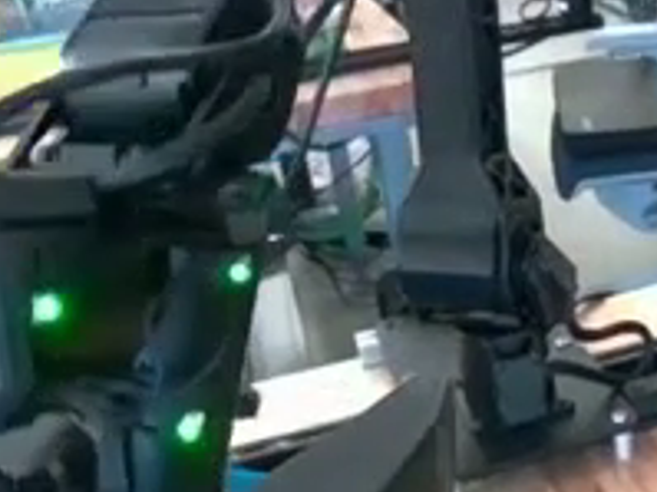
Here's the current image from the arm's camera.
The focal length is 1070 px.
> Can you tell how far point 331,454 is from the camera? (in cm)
8.9 centimetres
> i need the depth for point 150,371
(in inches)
15.4 inches
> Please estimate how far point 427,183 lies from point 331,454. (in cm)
50.3 centimetres
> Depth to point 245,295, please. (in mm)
402 millimetres
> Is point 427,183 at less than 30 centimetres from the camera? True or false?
false
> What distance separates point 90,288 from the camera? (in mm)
364 millimetres
